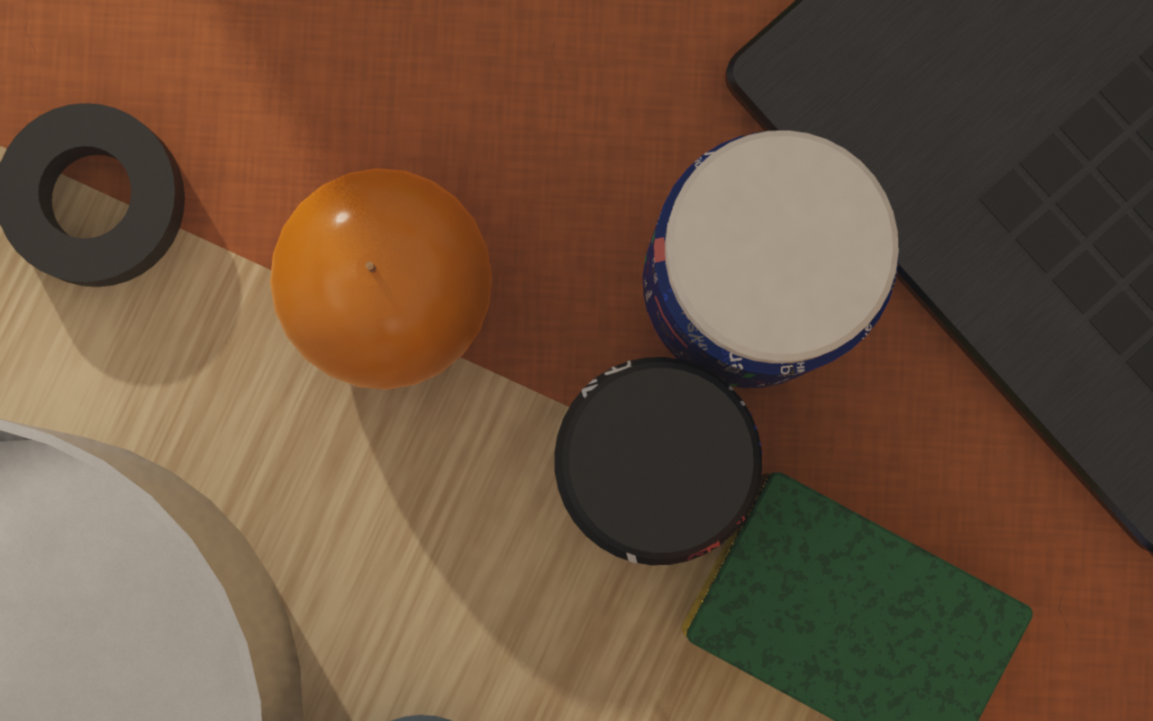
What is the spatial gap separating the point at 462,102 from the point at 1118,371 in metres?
0.249

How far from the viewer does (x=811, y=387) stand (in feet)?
2.382

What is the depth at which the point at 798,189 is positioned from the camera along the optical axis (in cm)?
61.2

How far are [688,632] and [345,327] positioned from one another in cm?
15.2

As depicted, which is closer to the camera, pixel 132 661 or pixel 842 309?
pixel 842 309

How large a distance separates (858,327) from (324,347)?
0.176 m

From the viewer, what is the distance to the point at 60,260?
70.7 cm

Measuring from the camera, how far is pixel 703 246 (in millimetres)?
611

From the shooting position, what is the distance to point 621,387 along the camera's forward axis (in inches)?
24.65

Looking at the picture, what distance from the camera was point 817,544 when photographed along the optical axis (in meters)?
0.687

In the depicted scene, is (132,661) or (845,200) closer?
(845,200)

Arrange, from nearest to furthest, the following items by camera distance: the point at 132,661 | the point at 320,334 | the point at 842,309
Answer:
the point at 842,309, the point at 320,334, the point at 132,661

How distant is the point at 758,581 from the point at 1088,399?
135mm

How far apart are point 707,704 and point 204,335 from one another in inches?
8.62

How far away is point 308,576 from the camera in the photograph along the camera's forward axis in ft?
2.363

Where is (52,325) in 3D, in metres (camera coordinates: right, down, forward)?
(-0.185, -0.012, 0.725)

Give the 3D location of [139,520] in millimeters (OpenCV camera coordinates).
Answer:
(-152, 56, 717)

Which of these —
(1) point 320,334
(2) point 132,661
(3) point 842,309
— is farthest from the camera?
(2) point 132,661

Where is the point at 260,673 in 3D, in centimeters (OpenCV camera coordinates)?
(-9.5, 9.4, 61.8)

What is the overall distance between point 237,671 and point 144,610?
0.039m

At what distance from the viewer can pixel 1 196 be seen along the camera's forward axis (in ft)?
2.325

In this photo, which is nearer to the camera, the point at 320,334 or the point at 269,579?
the point at 320,334

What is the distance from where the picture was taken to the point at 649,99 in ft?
2.401
